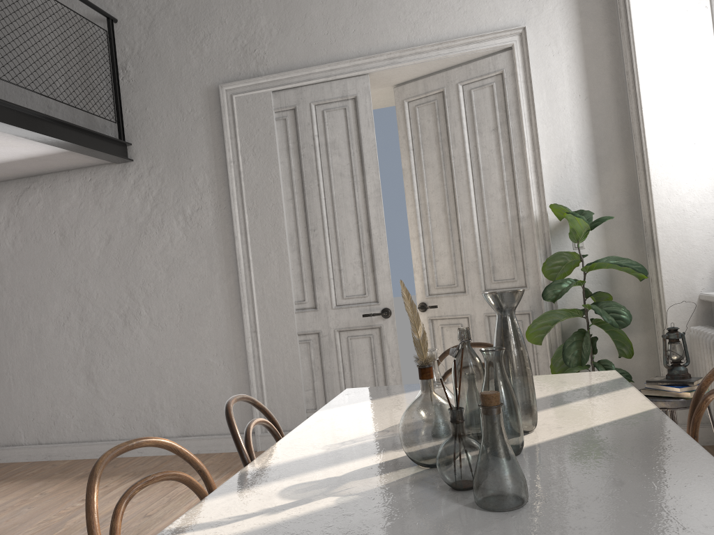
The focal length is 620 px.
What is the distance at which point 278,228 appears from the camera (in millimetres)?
4871

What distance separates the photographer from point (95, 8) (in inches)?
193

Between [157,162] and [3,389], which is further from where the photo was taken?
[3,389]

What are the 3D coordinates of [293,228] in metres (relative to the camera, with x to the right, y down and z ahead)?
(-0.50, -0.35, 4.88)

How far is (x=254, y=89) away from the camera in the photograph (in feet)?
16.1

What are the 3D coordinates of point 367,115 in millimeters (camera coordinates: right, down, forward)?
(83, -1200, 4724)

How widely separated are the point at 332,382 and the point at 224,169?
1903 millimetres

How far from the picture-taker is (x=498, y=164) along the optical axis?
460 centimetres

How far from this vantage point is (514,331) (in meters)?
1.66

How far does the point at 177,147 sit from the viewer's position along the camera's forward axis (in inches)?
199

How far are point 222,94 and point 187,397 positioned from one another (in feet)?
8.10

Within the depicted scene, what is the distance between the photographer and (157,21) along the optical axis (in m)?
5.10

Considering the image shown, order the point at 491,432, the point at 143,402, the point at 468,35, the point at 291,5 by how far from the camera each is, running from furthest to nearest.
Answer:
the point at 143,402, the point at 291,5, the point at 468,35, the point at 491,432

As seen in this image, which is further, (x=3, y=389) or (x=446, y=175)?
(x=3, y=389)

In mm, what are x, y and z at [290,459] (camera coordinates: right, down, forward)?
(-177, 497, 1645)

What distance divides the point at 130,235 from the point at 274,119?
1.56 m

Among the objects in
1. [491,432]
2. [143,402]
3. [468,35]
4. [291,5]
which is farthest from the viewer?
[143,402]

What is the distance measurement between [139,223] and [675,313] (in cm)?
407

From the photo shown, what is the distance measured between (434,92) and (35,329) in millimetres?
3937

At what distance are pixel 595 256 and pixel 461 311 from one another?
1.07 meters

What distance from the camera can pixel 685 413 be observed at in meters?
3.88

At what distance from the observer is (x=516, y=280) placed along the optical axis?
4.55m

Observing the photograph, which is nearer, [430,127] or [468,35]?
[468,35]
